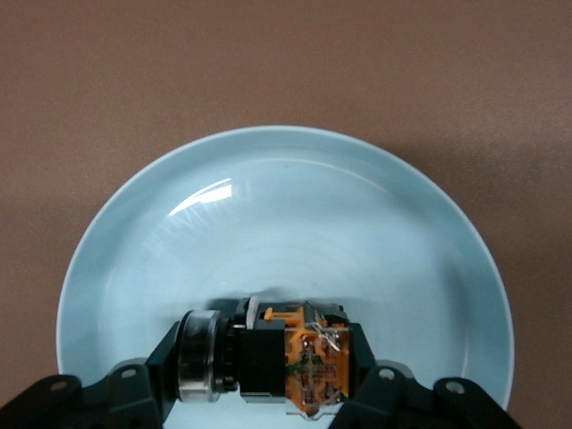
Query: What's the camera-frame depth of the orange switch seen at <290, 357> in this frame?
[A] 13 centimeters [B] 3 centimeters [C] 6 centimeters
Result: A
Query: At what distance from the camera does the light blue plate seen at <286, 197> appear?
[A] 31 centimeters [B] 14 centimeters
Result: B
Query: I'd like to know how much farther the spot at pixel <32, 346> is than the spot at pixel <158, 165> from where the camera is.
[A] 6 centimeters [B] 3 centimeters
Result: B
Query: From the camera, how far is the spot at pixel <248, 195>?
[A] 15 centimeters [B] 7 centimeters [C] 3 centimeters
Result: A
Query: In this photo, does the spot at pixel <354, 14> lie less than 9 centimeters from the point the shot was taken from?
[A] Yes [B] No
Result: B
